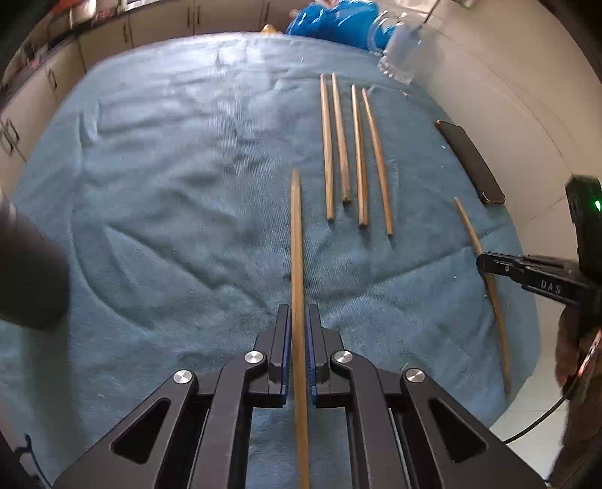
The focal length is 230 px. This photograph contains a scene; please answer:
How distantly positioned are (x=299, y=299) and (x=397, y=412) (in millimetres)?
85

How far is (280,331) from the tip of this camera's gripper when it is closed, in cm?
3.4

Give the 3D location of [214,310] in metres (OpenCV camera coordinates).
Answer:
(-0.050, 0.035, 0.128)

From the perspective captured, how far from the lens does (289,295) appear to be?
142mm

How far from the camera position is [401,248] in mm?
176

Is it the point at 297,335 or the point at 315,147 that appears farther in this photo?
the point at 315,147

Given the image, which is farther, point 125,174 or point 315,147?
point 315,147

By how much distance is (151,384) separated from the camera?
100 millimetres

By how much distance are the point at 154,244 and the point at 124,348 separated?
72mm

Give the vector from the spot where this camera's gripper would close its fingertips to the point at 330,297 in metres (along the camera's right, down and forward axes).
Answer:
(0.021, -0.005, 0.017)

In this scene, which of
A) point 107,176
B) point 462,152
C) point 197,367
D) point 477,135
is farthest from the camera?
point 477,135

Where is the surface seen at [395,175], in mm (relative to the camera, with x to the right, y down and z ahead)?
(96, -77, 208)

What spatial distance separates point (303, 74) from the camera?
252 millimetres

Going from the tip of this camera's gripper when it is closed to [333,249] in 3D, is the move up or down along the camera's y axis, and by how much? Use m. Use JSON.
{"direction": "up", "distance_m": 0.036}

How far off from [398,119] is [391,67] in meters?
0.197

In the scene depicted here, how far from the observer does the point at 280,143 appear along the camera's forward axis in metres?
0.189

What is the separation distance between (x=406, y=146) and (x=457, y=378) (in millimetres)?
253

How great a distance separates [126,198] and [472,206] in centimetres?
36.5

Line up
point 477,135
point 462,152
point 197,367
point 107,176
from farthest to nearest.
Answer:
point 477,135 > point 462,152 > point 107,176 > point 197,367

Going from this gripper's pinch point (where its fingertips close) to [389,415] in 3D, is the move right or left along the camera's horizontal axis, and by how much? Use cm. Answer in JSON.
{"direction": "right", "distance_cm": 2.6}

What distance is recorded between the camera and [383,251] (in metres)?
0.170

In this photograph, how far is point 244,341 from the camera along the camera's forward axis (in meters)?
0.125

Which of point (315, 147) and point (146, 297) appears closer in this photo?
point (146, 297)

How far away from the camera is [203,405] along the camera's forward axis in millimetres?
63

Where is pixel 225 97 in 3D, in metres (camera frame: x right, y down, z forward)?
(-0.079, -0.167, 0.202)

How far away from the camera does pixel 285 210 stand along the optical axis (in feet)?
0.538

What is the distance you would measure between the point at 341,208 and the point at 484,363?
0.679 feet
